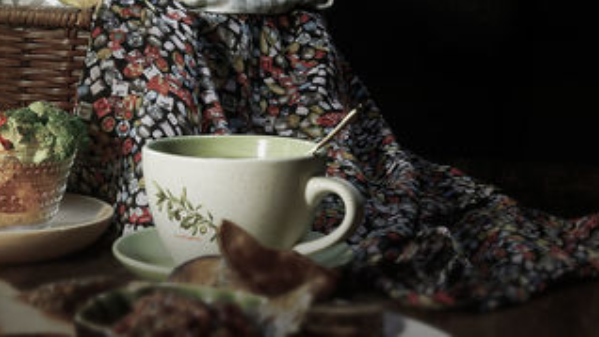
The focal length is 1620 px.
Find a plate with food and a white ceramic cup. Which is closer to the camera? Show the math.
Plate with food: pixel (193, 302), depth ≈ 73.0 cm
White ceramic cup: pixel (240, 192), depth ≈ 92.9 cm
Comparison: 73.0 < 92.9
Closer to the camera: plate with food
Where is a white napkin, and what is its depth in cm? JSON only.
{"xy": [215, 4], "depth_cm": 124.4}
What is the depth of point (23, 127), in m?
1.022
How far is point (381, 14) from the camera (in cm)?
167.9
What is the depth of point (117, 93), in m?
1.145
